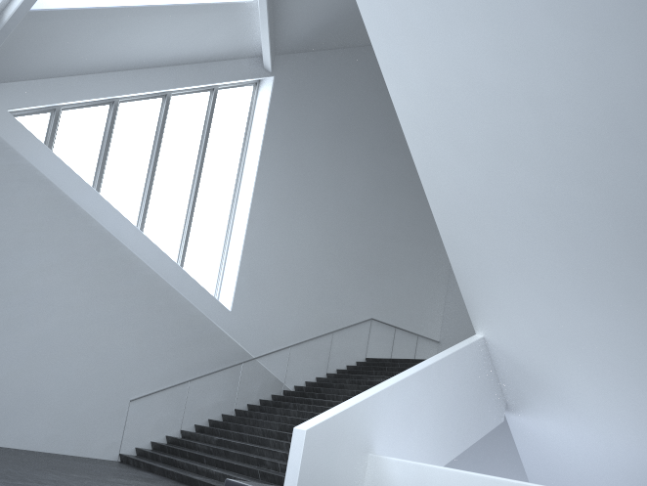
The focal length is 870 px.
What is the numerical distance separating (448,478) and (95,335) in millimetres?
8366

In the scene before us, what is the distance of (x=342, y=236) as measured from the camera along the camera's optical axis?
75.8 feet

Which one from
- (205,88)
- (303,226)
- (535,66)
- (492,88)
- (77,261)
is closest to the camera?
(535,66)

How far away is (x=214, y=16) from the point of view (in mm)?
17960

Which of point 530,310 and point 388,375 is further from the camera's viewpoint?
point 388,375

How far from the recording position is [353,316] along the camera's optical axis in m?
23.4

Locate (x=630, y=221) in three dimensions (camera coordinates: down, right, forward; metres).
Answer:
(-0.27, 3.99, 11.56)

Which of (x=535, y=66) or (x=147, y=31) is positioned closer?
(x=535, y=66)

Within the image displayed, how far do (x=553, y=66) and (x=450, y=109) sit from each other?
2508 mm

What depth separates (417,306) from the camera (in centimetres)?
2558

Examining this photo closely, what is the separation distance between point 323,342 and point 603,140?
493 inches

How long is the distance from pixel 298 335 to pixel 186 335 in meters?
3.65

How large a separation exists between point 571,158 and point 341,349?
1222 centimetres

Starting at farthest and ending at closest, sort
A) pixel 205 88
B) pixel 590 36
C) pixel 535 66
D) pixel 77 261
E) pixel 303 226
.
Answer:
pixel 303 226
pixel 205 88
pixel 77 261
pixel 535 66
pixel 590 36

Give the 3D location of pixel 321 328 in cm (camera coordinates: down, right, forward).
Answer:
(220, -7, 2236)

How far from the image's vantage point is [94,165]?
18.1 m

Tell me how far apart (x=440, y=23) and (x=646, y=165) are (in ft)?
11.2

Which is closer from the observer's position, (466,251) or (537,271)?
(537,271)

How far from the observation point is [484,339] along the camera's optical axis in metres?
17.2

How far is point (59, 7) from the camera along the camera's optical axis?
14838 millimetres

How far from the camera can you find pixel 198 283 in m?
19.3

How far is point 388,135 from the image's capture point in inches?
972

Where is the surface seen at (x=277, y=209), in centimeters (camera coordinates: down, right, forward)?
(-81, -114, 2127)
